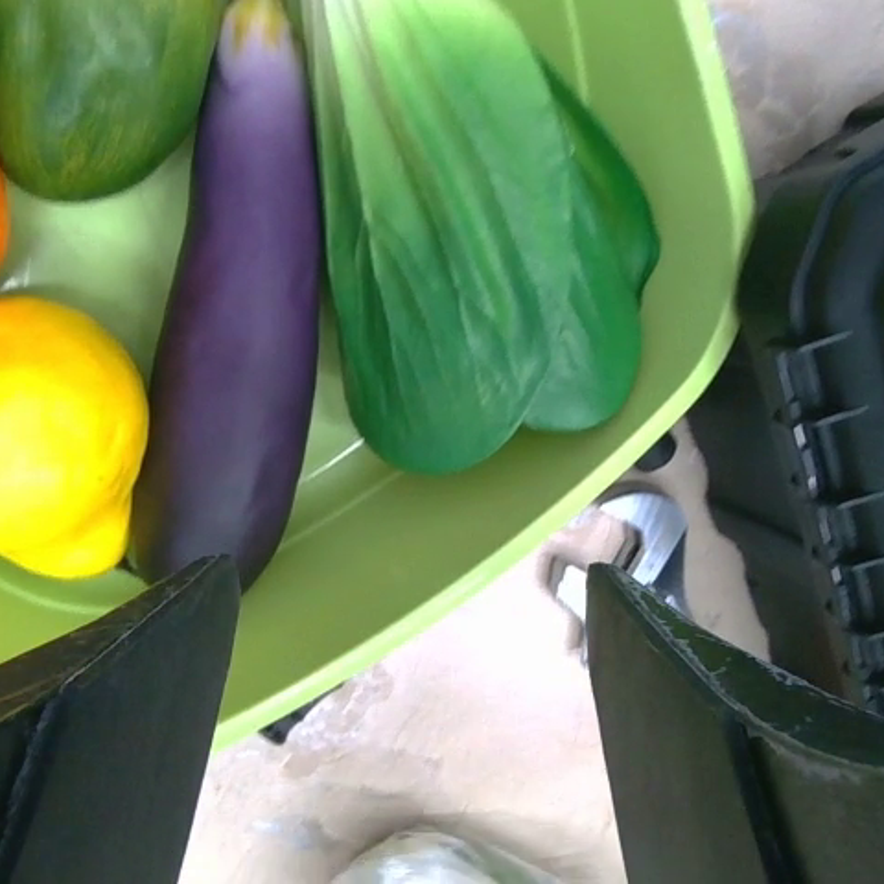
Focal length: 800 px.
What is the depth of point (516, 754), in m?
0.37
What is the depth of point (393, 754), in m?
0.34
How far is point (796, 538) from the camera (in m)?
0.31
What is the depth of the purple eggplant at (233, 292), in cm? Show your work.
True size ~ 4.3 cm
Edge pixels: (173, 284), (319, 305)
Apparent size = sqrt((319 - 173)**2 + (305 - 284)**2) = 148 px
Distance from the camera = focal length * true size / apparent size = 800 * 4.3 / 148 = 23.2 cm
